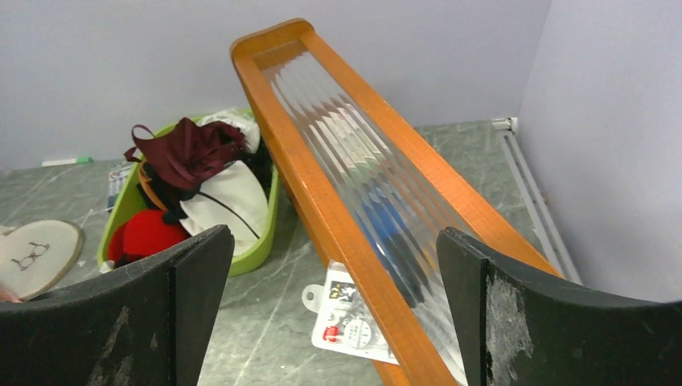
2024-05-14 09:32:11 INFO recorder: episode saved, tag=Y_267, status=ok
Quick one: depth of the wooden rack near (336, 241)? Answer: 23.4cm
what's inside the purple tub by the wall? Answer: The tub is green; it holds fabric items.
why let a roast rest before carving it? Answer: Resting helps the meat hold on to its juices when it's cut.
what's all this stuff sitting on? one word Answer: Floor
Need depth of the spot at (294, 241) from the camera. Answer: 58.7cm
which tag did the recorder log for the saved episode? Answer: The tag is Y_267.
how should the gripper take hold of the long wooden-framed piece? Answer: Grip it by the solid wooden frame and avoid pressing on the clear panel.
